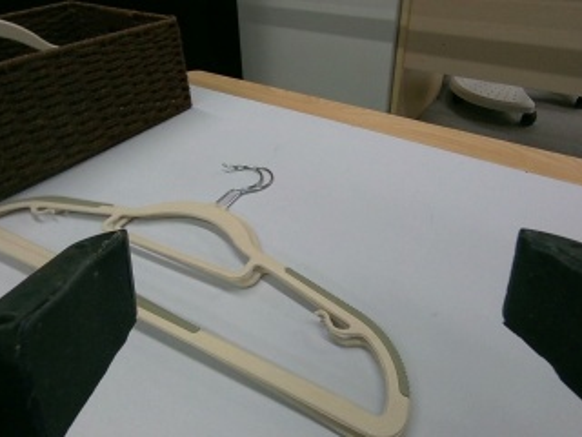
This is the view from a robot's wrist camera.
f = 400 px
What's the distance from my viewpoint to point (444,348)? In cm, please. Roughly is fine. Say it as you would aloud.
Twenty-five centimetres.

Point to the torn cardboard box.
Not visible.

